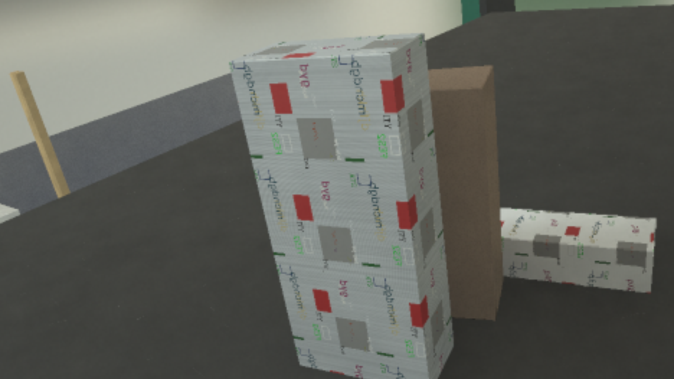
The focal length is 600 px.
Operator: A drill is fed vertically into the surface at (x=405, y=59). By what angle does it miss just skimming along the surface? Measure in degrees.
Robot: 0
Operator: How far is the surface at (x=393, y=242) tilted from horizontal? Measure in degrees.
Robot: 90
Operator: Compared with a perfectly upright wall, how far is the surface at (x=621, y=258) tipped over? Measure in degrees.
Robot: 0
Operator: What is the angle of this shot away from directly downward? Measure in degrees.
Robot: 67
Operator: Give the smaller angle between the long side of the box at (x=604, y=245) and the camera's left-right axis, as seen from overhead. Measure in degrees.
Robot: 28
